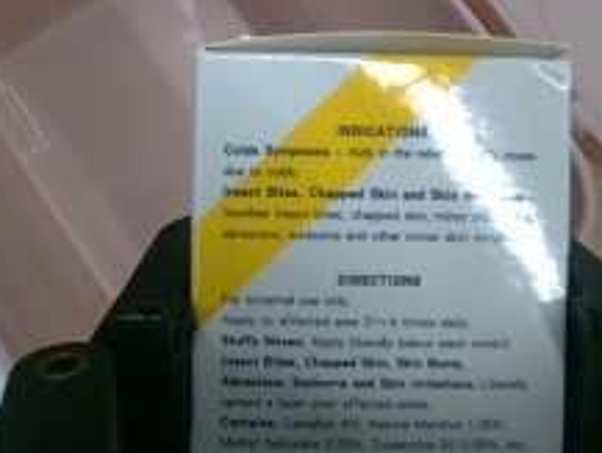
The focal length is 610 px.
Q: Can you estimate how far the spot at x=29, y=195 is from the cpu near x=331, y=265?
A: not in view
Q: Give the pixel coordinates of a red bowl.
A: not in frame
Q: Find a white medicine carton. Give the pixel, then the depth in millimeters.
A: x=378, y=290, 76 millimetres
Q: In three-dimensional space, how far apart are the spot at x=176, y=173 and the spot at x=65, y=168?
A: about 52 millimetres
